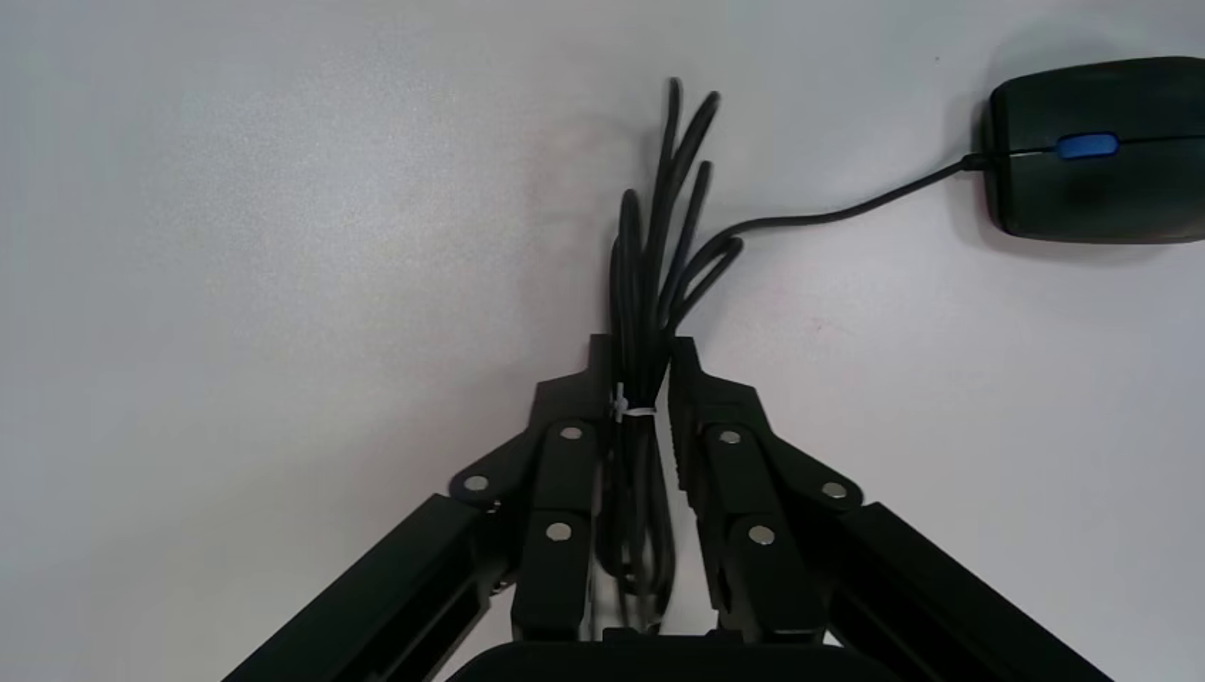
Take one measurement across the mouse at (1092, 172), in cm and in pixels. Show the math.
True span ≈ 5.3 cm
Edges: (1092, 64), (1092, 242)
Span in pixels = 242 - 64 = 178 px
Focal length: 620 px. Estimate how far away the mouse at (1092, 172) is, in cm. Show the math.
Depth = focal length × true span / span in pixels = 620 × 5.3 / 178 = 18.5 cm
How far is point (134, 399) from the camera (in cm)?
16.2
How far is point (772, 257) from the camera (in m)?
0.18
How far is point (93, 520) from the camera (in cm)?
16.2
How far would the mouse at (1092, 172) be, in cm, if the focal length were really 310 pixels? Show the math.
Depth = focal length × true span / span in pixels = 310 × 5.3 / 178 = 9.2 cm
